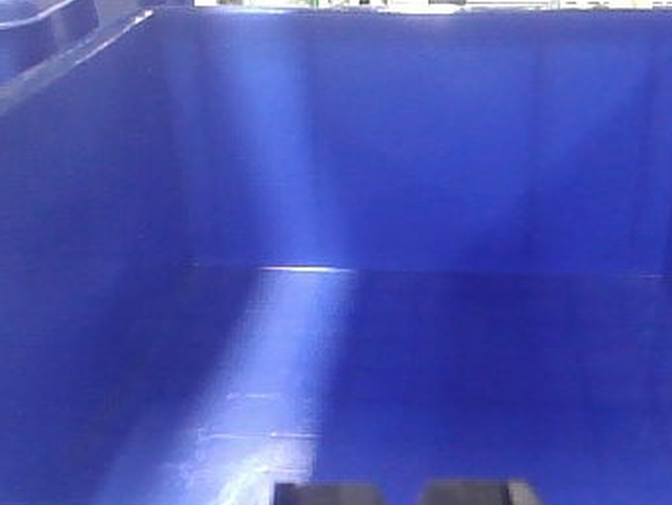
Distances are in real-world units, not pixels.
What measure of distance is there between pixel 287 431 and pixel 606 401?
164 mm

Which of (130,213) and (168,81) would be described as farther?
(168,81)

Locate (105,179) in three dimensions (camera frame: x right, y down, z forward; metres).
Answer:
(-0.119, -0.038, 0.517)

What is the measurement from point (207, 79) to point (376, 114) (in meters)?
0.11

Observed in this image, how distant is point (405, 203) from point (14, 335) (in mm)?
285

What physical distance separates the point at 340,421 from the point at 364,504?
0.38 metres

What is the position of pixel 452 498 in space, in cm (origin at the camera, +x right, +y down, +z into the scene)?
(1.3, 2.7, 10.4)

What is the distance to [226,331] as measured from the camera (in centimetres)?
57.4

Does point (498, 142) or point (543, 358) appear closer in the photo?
point (543, 358)

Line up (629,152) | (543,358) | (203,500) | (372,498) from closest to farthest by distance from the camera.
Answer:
(372,498)
(203,500)
(543,358)
(629,152)

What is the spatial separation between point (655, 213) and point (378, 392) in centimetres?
22.8

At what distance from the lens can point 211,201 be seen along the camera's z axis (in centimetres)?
64.1

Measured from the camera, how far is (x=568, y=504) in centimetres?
41.7

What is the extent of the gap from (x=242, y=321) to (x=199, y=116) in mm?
135

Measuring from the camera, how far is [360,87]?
602 mm

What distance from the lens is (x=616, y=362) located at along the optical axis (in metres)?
0.53

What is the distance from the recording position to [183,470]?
45.1cm

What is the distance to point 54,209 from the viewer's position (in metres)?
0.45

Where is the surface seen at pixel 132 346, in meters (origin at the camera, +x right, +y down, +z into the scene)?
(-0.111, 0.052, 0.541)

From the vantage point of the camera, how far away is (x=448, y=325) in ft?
1.88

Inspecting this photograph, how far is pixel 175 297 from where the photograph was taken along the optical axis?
0.61 m

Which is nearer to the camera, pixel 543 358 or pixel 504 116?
pixel 543 358

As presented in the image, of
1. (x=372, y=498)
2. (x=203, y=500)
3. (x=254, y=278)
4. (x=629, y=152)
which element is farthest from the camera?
(x=254, y=278)
